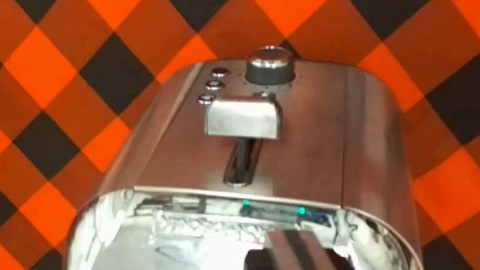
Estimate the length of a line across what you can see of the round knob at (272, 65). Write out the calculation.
Actual size ≈ 2.4 cm
Opposite edges: (246, 65), (293, 65)
Size in pixels = 293 - 246 = 47 px
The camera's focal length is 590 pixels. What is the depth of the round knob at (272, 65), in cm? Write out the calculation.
Distance from the camera = focal length * actual size / size in pixels = 590 * 2.4 / 47 = 30.1 cm
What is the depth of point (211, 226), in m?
0.225
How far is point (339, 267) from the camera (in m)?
0.148
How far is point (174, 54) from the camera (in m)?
0.379
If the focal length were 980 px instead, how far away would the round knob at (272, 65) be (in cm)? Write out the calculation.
Distance from the camera = focal length * actual size / size in pixels = 980 * 2.4 / 47 = 50.0 cm
